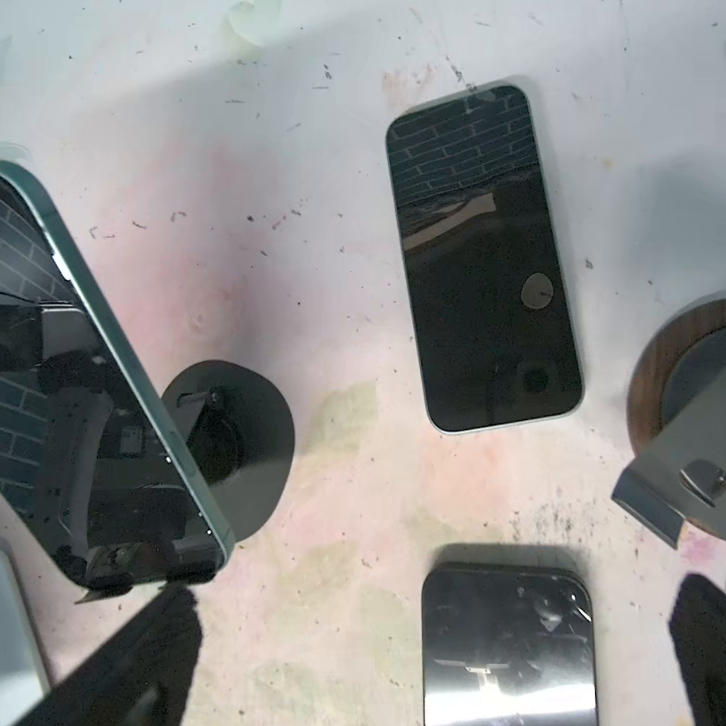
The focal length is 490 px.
how far left right up down to get on the dark phone seen at (485, 285)
(in mm)
Answer: 30 millimeters right and 0 millimeters up.
How far is the dark round stand seen at (230, 409) from the end of the gripper fingers? (in mm)
Answer: Looks like 187 millimeters.
Would the gripper still be short of the dark phone seen at (485, 285) after advancing 270 millimeters in the direction it points? Write 1 for yes and 0 for no.
Answer: 0
